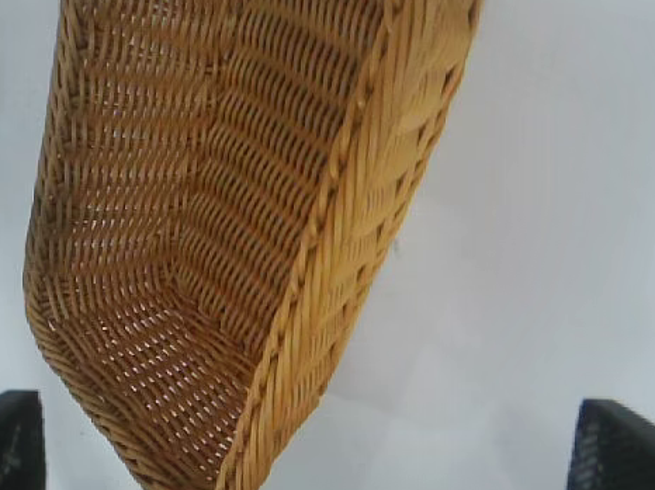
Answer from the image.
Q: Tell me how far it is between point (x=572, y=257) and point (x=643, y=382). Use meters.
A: 0.050 m
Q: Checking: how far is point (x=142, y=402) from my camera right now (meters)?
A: 0.345 m
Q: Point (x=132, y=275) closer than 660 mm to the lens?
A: Yes
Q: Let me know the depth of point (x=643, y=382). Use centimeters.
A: 26.0 cm
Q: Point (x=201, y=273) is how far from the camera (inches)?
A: 15.8 in
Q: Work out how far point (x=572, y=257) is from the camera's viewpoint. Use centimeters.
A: 27.1 cm
